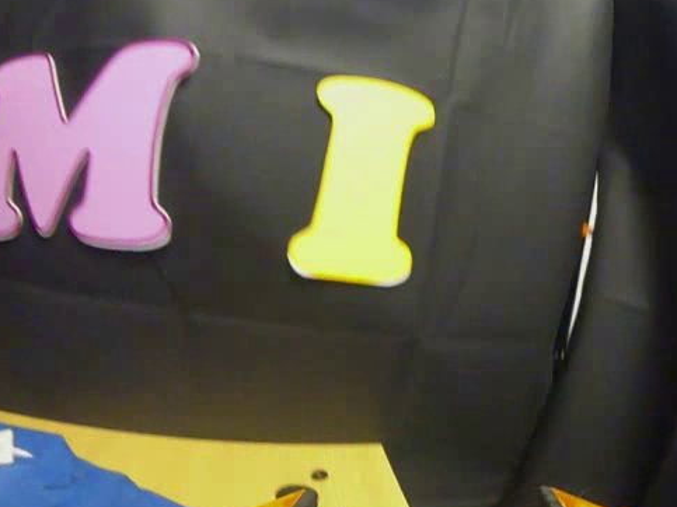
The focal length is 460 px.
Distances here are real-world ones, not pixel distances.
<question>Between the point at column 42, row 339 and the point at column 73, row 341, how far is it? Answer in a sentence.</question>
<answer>I get 61 mm.</answer>
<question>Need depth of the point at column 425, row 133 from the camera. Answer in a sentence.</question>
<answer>The depth is 615 mm.</answer>
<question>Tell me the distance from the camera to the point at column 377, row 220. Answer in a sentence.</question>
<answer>The point at column 377, row 220 sits about 602 mm away.</answer>
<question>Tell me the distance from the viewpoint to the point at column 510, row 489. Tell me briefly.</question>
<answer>682 mm from the camera.</answer>
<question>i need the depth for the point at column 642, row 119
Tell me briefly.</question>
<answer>About 615 mm.</answer>
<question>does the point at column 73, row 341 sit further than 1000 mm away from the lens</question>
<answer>no</answer>
